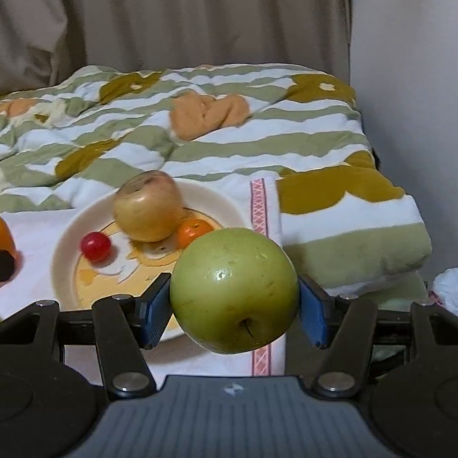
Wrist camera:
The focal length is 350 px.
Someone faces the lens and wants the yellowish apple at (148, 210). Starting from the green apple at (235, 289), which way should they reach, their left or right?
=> Right.
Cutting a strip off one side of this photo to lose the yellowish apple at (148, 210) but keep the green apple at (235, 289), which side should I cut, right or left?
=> Left.
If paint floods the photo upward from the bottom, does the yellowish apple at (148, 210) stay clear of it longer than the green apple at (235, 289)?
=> Yes.
